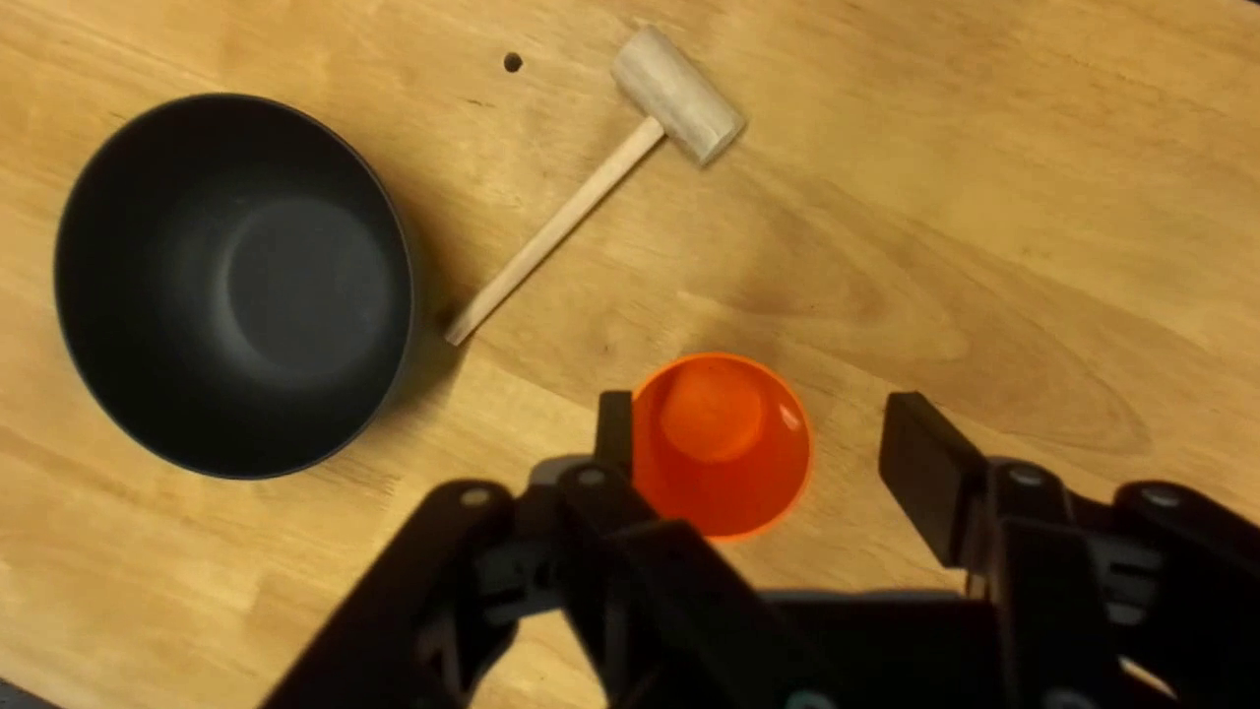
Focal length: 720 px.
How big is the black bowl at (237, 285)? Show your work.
True size ≈ 17.3 cm
Edge pixels: (190, 96), (275, 477)
Size in the image = √((275 - 190)² + (477 - 96)²) = 390 px
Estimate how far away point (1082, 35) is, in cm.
33.1
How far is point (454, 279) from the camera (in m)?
0.378
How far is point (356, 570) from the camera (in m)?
0.406
